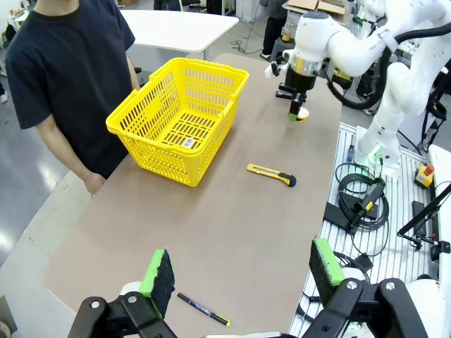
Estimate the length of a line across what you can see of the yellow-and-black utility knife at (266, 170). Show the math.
True size ~ 14.1 cm
Endpoints: (249, 164), (295, 182)
Apparent size = sqrt((295 - 249)**2 + (182 - 164)**2) = 49 px
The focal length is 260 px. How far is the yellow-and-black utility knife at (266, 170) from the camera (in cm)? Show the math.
Depth = focal length * true size / apparent size = 260 * 14.1 / 49 = 74.8 cm
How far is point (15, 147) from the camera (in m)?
1.978
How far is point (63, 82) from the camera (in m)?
0.573
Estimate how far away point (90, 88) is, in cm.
64.4
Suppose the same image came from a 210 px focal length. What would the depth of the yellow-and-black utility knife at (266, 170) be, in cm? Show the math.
Depth = focal length * true size / apparent size = 210 * 14.1 / 49 = 60.4 cm
